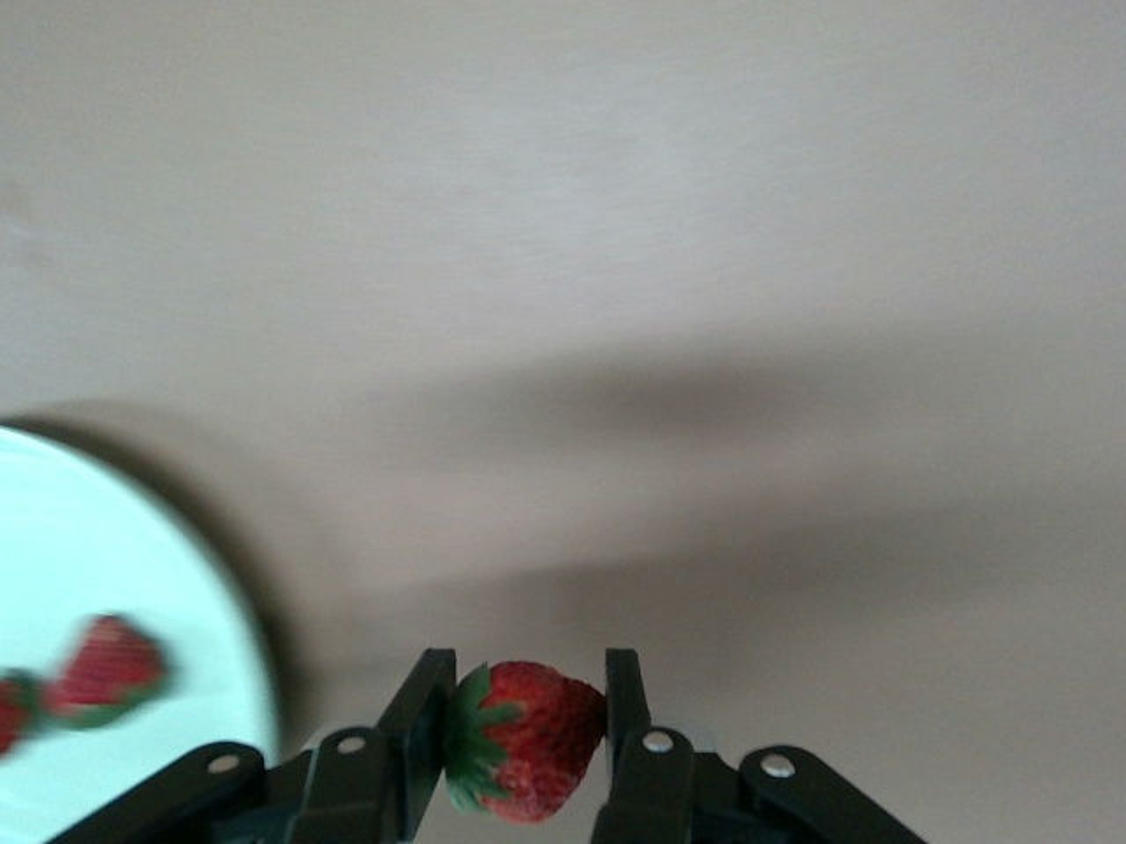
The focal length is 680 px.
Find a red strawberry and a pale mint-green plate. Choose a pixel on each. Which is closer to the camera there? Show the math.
Red strawberry: pixel (525, 725), depth ~ 13.5 cm
Pale mint-green plate: pixel (92, 545), depth ~ 24.0 cm
Depths: 13.5 < 24.0
Closer to the camera: red strawberry
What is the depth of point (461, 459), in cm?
22.7
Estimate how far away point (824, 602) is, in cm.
22.4
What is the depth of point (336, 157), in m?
0.211
